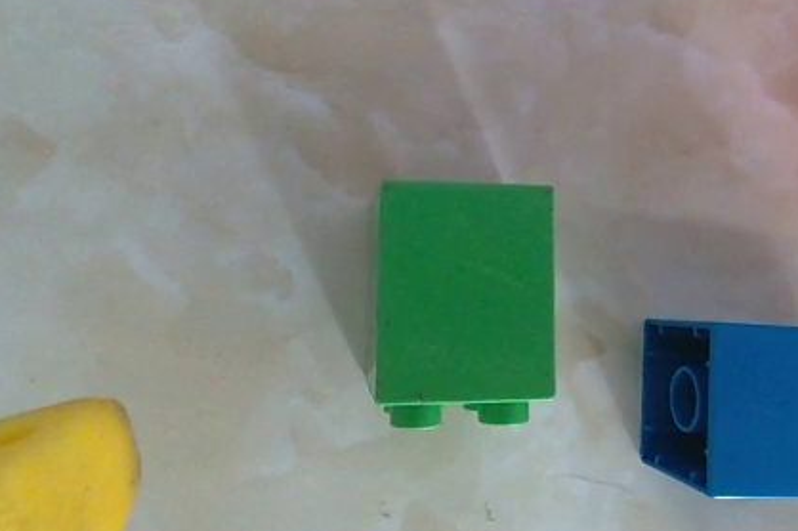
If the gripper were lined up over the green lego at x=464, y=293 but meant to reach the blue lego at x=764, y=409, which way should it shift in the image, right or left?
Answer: right
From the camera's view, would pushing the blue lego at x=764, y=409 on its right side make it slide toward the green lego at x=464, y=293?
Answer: yes
